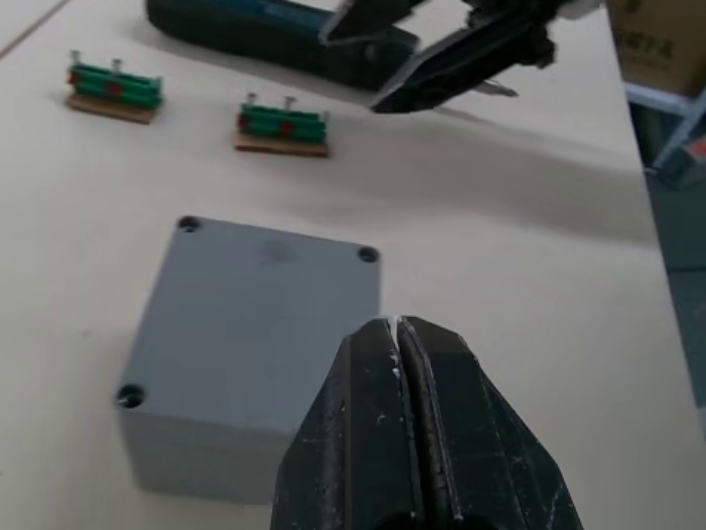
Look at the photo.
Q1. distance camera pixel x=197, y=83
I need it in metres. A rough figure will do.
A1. Maybe 0.34 metres.

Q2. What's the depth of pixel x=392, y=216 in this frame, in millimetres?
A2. Pixel x=392, y=216 sits about 299 millimetres away.

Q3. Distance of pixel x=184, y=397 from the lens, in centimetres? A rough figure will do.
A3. It's roughly 15 centimetres from the lens.

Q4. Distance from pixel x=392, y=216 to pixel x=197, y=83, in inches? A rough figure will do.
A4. Approximately 6 inches.

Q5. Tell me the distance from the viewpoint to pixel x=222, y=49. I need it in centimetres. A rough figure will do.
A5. It's about 36 centimetres away.

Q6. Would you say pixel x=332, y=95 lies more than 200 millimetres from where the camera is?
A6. yes

